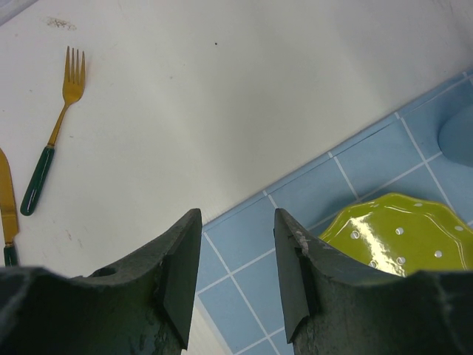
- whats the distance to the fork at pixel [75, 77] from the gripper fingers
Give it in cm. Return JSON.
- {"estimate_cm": 28.1}
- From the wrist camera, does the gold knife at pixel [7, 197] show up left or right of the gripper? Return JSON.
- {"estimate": "left"}
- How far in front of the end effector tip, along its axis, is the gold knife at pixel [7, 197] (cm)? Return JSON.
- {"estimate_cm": 11.0}
